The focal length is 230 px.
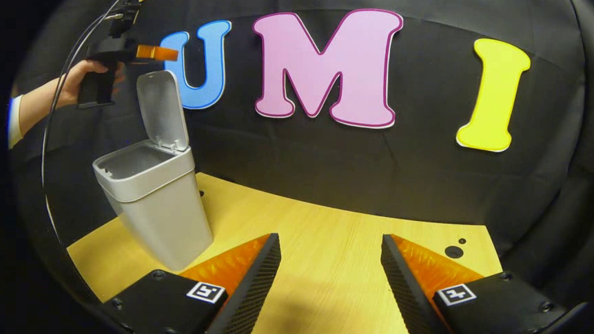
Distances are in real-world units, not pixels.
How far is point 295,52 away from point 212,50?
0.872 ft

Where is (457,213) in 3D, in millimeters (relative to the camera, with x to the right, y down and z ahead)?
(451, 163, 499)

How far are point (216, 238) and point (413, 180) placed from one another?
0.54 metres

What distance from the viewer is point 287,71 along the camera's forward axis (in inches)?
18.61

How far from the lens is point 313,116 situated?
0.51m

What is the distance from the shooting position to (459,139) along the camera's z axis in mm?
396

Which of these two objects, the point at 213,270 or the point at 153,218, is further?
the point at 153,218

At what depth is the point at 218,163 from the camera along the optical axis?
758 millimetres

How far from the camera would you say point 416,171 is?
484mm

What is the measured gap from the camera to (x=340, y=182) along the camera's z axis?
59.5cm

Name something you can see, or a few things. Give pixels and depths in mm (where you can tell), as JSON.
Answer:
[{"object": "thin cable", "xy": [45, 138]}, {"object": "grey garbage bin", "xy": [159, 206], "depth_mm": 365}, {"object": "white cuff", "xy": [14, 120]}]

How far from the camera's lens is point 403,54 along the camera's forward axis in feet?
1.17

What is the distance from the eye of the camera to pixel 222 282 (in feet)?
0.30

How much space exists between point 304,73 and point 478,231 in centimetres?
71.5

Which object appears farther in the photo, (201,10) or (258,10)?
(201,10)

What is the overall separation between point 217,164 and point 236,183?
0.10 meters

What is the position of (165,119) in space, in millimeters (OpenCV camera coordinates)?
(-299, -112, 424)

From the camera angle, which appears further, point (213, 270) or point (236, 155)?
point (236, 155)
